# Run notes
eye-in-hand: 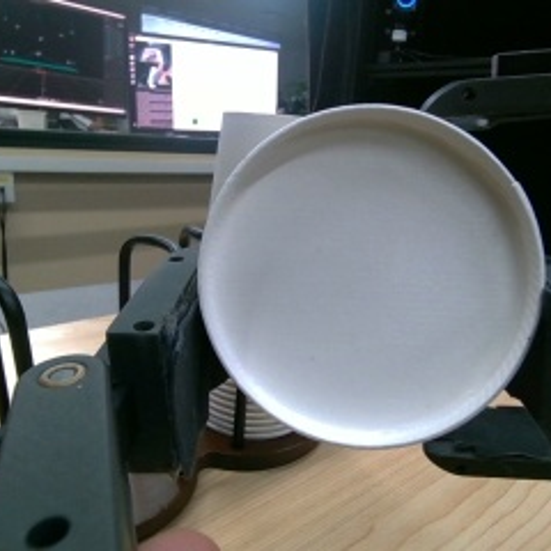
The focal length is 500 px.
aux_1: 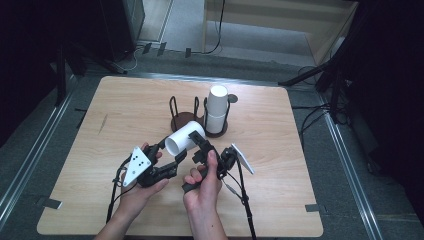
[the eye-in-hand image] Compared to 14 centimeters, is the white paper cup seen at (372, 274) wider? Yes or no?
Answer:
no
